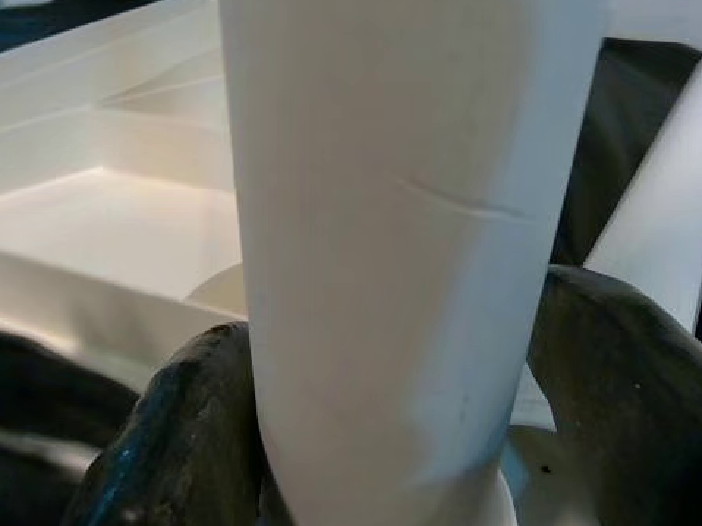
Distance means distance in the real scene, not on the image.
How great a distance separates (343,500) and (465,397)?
0.020 m

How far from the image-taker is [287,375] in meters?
0.067

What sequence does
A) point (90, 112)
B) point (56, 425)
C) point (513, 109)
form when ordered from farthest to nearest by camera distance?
point (90, 112)
point (56, 425)
point (513, 109)

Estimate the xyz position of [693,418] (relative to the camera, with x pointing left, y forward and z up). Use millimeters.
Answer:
(-34, 59, -15)

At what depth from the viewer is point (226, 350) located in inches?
2.79

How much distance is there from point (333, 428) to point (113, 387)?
0.266 feet

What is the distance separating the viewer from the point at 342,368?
0.208ft

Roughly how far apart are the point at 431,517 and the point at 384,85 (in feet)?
0.175

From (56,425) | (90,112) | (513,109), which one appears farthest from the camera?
(90,112)

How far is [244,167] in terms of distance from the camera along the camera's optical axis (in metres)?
0.061

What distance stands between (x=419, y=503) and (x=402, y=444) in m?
0.010

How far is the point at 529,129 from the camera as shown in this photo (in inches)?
2.15

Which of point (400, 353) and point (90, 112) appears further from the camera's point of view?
point (90, 112)

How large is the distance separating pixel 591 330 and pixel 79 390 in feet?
0.345

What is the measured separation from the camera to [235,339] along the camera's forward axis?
0.074 metres

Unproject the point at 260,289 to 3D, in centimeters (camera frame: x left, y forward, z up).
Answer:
(1.0, 6.6, -0.3)

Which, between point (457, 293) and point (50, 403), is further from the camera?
point (50, 403)

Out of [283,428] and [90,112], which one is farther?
[90,112]

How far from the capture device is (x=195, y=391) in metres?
0.064

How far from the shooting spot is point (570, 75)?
0.178 ft

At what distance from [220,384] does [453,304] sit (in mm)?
27

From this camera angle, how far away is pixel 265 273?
64 millimetres

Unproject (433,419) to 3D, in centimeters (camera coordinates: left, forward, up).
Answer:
(-1.0, 6.8, -1.8)
